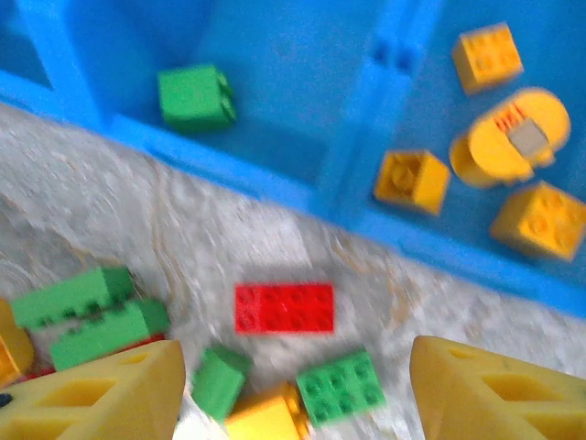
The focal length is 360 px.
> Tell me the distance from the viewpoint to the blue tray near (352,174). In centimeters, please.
About 16.5 centimeters from the camera.
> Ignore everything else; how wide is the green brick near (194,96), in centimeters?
4.9 centimeters
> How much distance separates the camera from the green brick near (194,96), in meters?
Around 0.228 meters.
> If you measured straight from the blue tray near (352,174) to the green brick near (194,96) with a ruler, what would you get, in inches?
Estimated: 4.9 inches.
